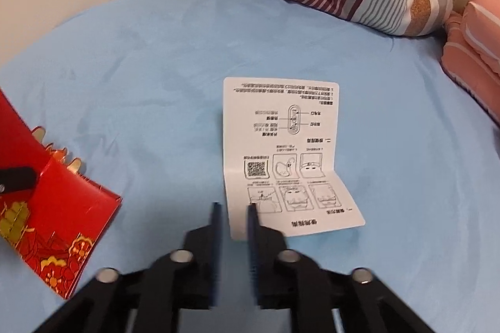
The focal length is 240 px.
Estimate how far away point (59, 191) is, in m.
0.147
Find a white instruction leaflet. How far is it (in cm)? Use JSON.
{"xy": [280, 125], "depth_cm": 16.3}
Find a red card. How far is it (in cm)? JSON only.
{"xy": [53, 224], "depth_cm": 13.3}
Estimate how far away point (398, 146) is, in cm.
18.7
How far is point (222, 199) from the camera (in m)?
0.160
